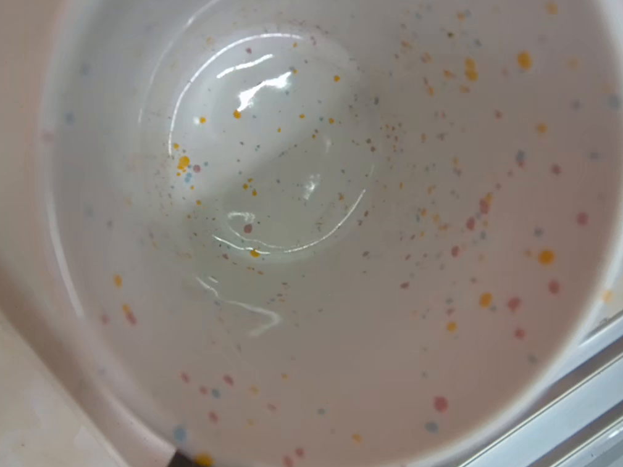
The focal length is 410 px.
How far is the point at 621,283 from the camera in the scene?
0.661 feet

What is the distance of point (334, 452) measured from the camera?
0.213 feet

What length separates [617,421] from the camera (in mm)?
220

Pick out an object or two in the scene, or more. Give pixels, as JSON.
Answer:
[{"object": "white speckled cup", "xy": [328, 143]}]

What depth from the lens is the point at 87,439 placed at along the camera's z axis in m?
0.161

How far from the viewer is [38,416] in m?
0.154

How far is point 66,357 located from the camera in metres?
0.149

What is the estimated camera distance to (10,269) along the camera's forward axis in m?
0.136

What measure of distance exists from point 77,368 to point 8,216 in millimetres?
58

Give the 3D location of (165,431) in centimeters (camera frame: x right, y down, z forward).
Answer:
(-2.1, 2.6, 5.9)

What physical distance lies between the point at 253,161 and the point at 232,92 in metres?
0.021

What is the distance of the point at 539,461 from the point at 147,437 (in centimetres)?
18.1

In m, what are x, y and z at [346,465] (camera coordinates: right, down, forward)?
(0.004, 0.031, 0.063)

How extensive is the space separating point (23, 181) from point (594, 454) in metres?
0.274

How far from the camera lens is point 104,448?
161 millimetres
